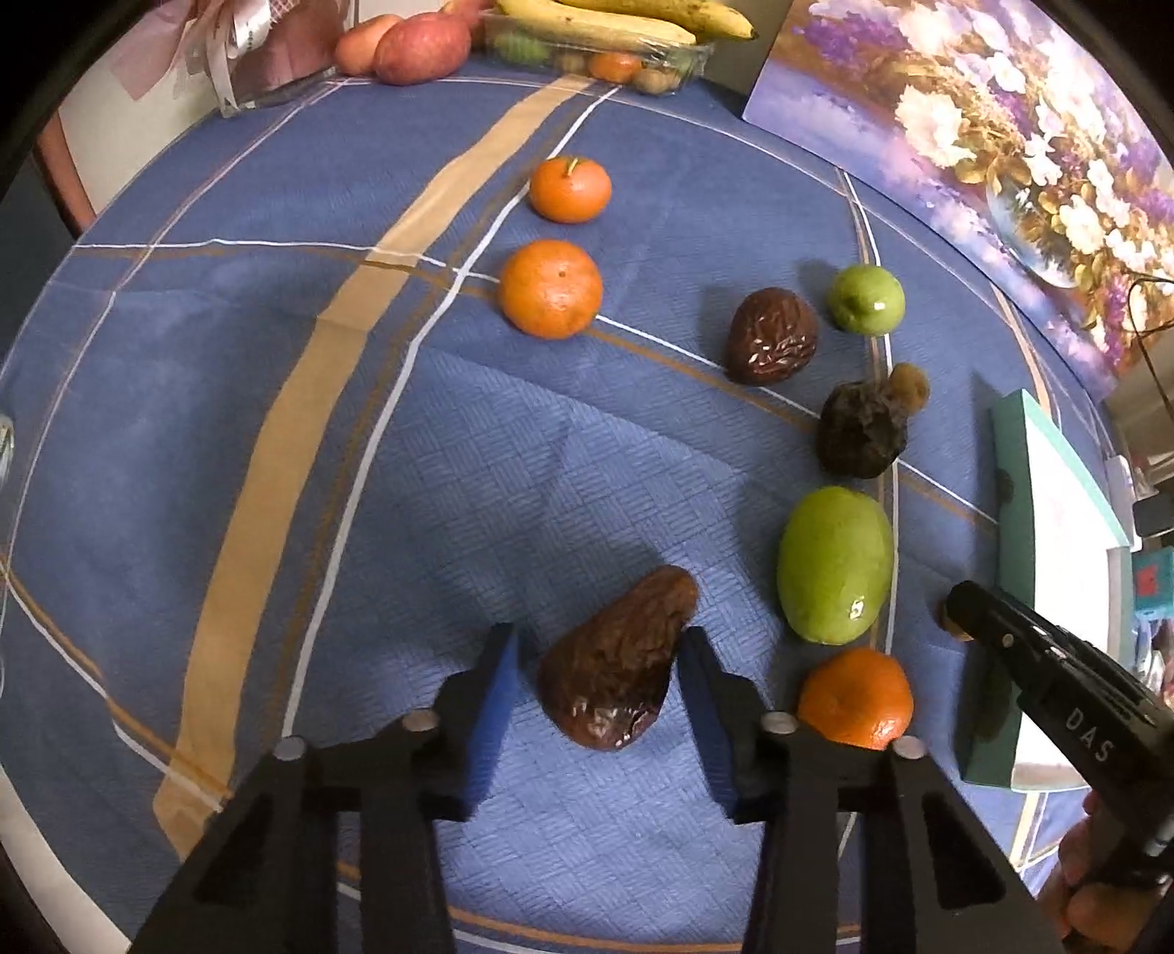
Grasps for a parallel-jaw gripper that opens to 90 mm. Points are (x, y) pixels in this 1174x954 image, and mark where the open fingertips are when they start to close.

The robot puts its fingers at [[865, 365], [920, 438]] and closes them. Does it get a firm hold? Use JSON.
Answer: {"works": true}

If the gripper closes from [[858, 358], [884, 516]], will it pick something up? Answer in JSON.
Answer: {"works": true}

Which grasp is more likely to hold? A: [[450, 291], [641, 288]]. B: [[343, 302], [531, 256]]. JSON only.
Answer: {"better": "A", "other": "slips"}

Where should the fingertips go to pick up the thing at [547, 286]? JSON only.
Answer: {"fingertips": [[470, 297], [626, 315]]}

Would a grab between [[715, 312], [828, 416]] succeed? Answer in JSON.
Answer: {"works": false, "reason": "blocked"}

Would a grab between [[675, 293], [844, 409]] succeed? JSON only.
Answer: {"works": false, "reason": "blocked"}

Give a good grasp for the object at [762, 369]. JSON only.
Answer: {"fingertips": [[749, 279], [779, 434]]}

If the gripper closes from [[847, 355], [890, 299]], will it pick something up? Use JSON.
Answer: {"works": true}

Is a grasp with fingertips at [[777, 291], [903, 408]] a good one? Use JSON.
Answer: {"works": false, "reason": "misses"}

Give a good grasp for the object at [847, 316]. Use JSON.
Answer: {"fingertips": [[816, 269], [897, 355]]}

